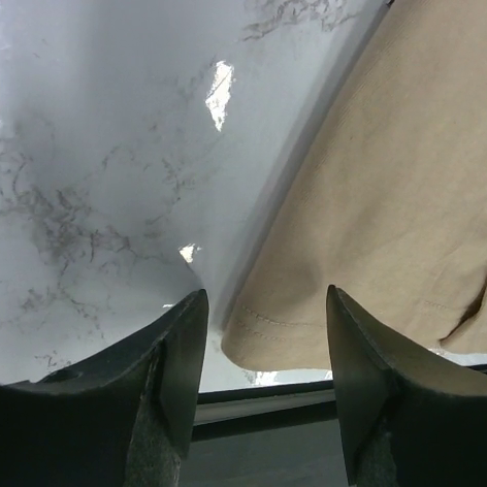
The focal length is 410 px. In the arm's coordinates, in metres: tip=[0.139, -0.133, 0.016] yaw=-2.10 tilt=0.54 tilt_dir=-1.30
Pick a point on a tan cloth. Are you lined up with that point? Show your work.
Tan cloth: at (456, 119)
Where the gripper would land: (261, 295)
Gap right in the picture ~ 0.084 m
Gap up in the picture ~ 0.056 m
Picture right, in the arm's axes = (cos(yaw), sin(yaw)) = (cos(-2.10), sin(-2.10)) = (-0.505, -0.863)
Picture up, in the arm's axes = (-sin(yaw), cos(yaw)) = (0.863, -0.505)
Move = gap right * picture right + gap up * picture up = 0.084 * (-0.505, -0.863) + 0.056 * (0.863, -0.505) = (0.006, -0.101) m
New position = tip + move = (0.139, -0.133) + (0.006, -0.101) = (0.145, -0.234) m
Length of the move = sqrt(0.006**2 + (-0.101)**2) = 0.101 m
Lined up (within 0.02 m)? 0.101 >= 0.02, so no
